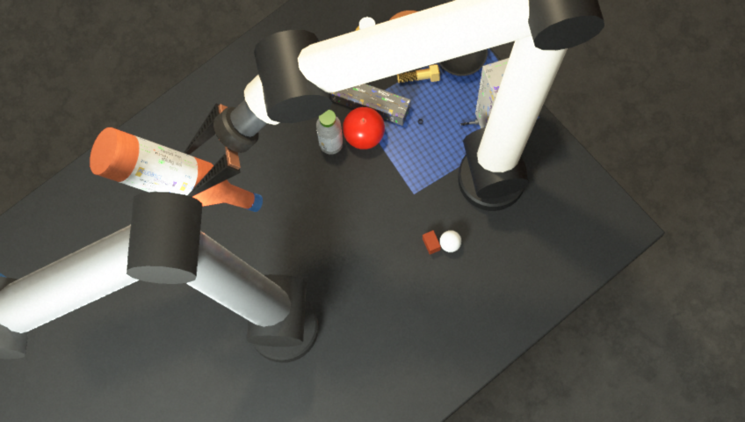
- Quick one: depth of the bottle at [329, 133], in meters? Format: JSON
- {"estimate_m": 2.25}
- How far off is the spot at [119, 108] from whoever took this picture, in meters? Format: JSON
- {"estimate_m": 3.38}
- Could you estimate how far the bolt at [421, 75] is from the camera, in meters? Format: JSON
- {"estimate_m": 2.37}
- Which sits in front relative to the camera, the spot at [482, 21] or the block at [431, 242]? Format: JSON
- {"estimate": "spot at [482, 21]"}
- Of the spot at [508, 45] and the spot at [204, 174], which sits deeper in the scene? Format: JSON
- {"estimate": "spot at [508, 45]"}
- What's the range from the camera to the spot at [520, 178], in meters? Format: JSON
- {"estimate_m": 2.18}
- The spot at [482, 21] is how far from the block at [431, 242], in meters? Format: JSON
- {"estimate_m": 0.69}
- Give me the range from the camera to the spot at [68, 289]. (in meters) Format: JSON
- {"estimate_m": 1.73}
